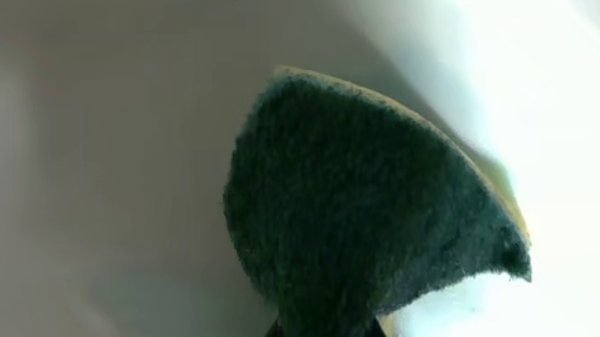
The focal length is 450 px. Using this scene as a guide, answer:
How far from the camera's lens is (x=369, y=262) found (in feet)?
0.264

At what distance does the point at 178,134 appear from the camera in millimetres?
88

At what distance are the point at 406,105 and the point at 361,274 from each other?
3.9 cm

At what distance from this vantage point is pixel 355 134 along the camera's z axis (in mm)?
87

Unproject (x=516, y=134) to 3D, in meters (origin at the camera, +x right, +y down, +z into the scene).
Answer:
(0.049, -0.008, 0.099)

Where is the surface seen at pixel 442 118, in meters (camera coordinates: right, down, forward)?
(0.032, -0.011, 0.098)

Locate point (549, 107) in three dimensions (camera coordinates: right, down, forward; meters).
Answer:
(0.056, -0.014, 0.097)

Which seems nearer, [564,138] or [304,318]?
[304,318]

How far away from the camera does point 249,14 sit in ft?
0.289

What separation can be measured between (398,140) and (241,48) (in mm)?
36

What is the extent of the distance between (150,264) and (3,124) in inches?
1.42

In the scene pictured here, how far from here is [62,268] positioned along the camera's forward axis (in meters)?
0.087

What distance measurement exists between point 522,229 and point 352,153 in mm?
48

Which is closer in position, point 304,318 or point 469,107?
point 304,318

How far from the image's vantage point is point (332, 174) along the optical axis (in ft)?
0.278

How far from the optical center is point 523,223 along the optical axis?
0.334ft

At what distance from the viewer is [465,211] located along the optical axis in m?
0.090

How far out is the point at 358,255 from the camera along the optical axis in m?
0.081

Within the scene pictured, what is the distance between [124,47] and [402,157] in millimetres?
56

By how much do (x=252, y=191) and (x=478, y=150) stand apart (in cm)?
5.2
